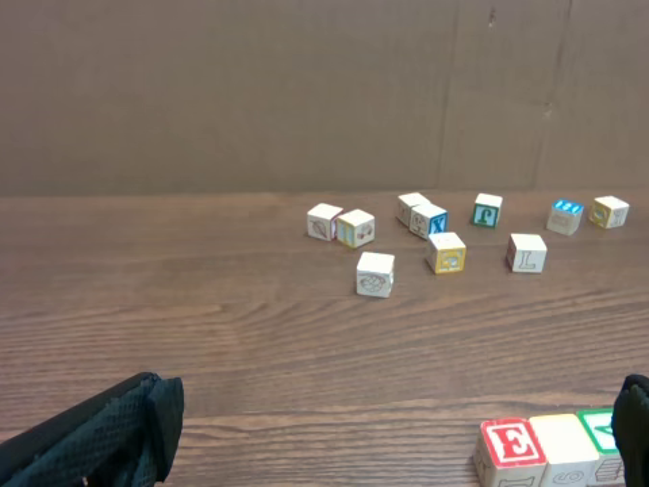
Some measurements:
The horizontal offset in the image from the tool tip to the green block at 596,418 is 45 mm to the right.
